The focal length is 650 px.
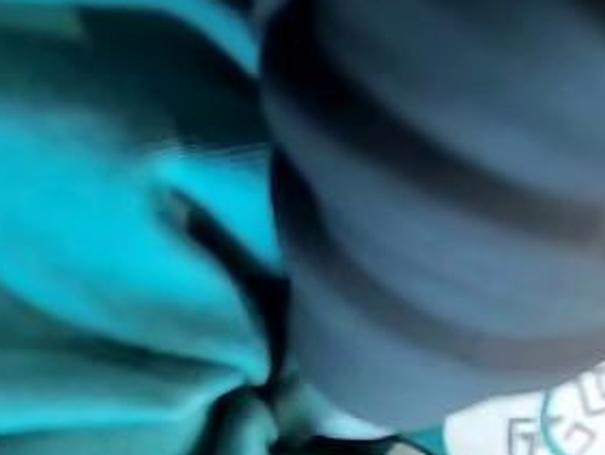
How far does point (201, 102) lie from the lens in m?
0.093

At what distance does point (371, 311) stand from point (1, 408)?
0.054m

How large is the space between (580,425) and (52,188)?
94 millimetres

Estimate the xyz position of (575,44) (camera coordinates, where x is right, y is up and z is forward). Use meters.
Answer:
(0.028, 0.018, 0.073)

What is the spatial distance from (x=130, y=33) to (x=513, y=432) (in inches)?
3.43

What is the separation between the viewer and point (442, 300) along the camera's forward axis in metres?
0.090

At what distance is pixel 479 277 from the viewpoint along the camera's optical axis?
0.087m

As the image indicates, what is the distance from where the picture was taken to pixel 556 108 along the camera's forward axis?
0.250 feet

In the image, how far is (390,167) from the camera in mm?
81

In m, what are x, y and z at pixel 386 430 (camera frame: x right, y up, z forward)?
(0.014, -0.035, 0.109)

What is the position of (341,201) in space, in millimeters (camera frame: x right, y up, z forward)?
(5, 3, 85)

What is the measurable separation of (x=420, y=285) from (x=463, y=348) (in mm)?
14

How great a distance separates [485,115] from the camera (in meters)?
0.078

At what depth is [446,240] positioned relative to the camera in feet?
0.273

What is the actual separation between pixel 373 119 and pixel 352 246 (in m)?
0.017

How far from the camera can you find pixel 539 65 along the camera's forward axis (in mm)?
74

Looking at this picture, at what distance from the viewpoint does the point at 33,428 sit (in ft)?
0.284
